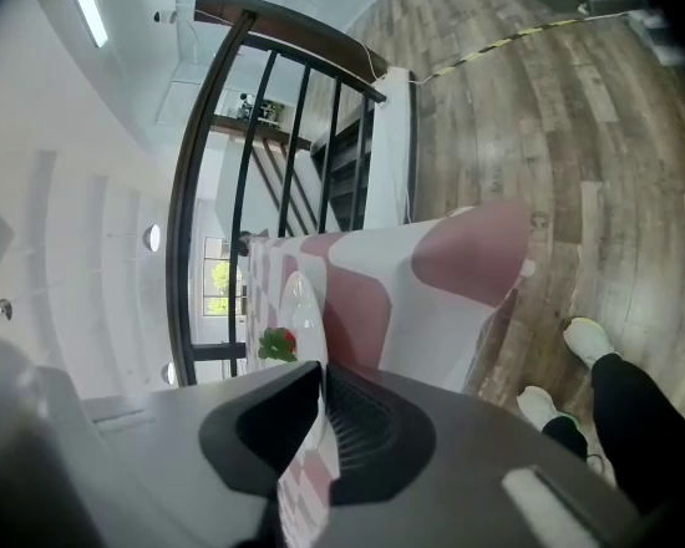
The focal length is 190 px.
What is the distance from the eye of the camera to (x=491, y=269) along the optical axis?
0.08m

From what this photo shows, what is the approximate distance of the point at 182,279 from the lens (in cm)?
55.1

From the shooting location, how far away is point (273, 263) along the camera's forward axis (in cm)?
31.3

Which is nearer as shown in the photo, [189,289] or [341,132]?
[189,289]

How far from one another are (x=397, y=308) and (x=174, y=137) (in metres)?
4.04

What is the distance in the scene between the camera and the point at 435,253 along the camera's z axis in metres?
0.09

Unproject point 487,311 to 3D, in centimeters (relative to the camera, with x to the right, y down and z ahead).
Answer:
(8.7, 2.3, 9.8)

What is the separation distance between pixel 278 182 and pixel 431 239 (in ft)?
7.74

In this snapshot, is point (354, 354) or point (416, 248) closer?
point (416, 248)

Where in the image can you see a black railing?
(226, 184)

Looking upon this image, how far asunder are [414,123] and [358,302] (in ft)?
4.05

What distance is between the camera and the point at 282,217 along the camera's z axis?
746mm

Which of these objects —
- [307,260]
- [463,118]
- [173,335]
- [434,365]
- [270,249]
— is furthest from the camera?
[463,118]

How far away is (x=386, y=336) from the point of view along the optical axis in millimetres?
102

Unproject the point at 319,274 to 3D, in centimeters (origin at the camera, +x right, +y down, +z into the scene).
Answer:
(-2.0, 0.1, 16.6)

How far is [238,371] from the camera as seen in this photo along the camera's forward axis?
73.7cm

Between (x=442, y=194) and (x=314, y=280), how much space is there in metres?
0.93

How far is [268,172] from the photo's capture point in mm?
1951

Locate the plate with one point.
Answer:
(302, 302)
